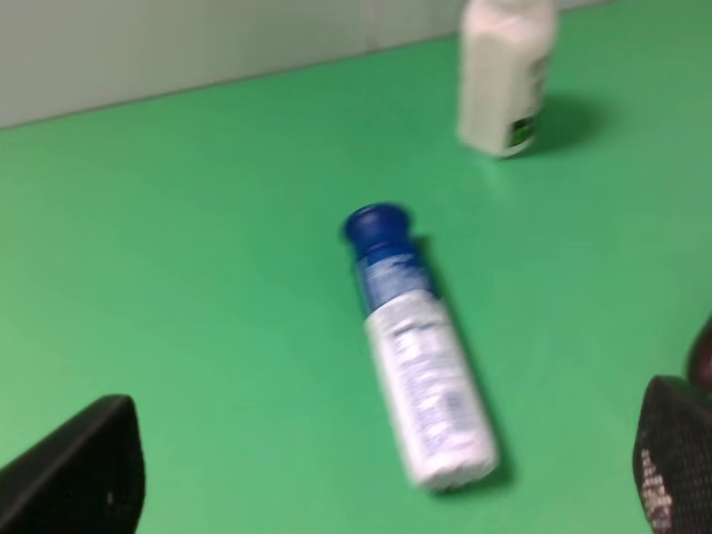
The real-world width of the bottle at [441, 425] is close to 47 mm.
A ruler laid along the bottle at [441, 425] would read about 174 mm.
